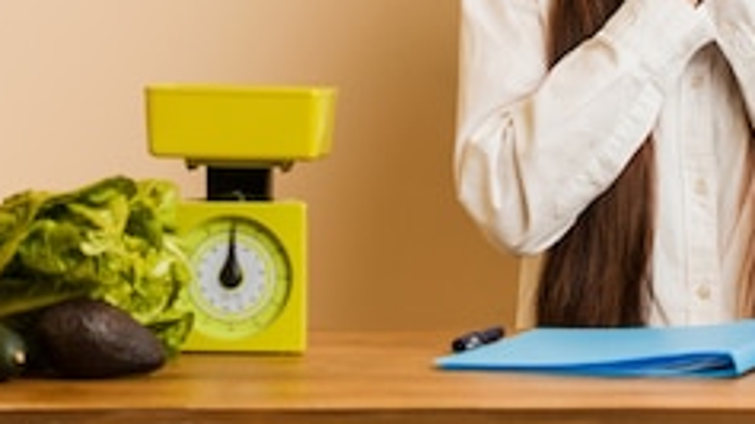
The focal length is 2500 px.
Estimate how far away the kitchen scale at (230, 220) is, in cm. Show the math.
Opposite edges: (235, 84), (235, 353)
Physical size ~ 24.5 cm
Apparent size = 353 - 84 = 269 px
Depth = focal length * physical size / apparent size = 2500 * 24.5 / 269 = 227.7 cm
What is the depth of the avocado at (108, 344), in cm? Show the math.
Opposite edges: (31, 341), (163, 341)
Physical size ~ 10.5 cm
Apparent size = 163 - 31 = 132 px
Depth = focal length * physical size / apparent size = 2500 * 10.5 / 132 = 198.9 cm
